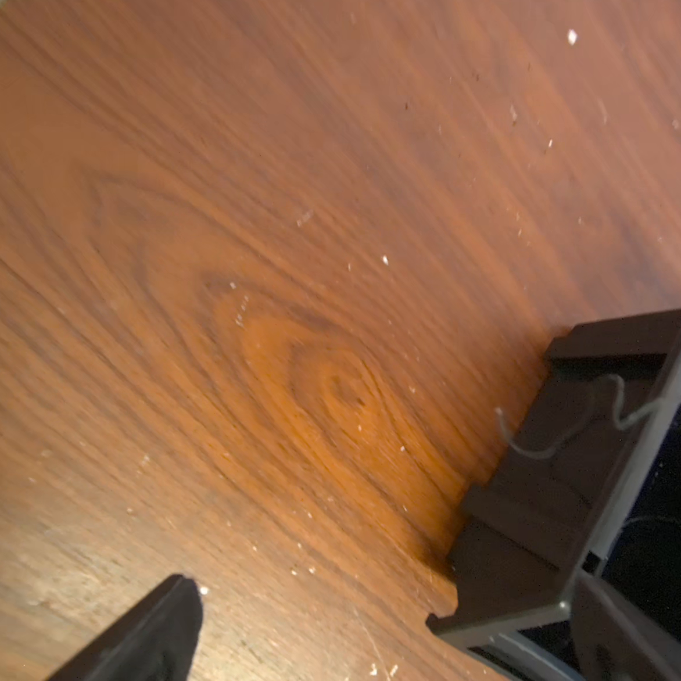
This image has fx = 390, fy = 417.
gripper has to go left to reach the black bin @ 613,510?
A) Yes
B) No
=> B)
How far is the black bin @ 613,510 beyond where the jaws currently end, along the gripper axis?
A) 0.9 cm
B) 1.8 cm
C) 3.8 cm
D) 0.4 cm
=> C)
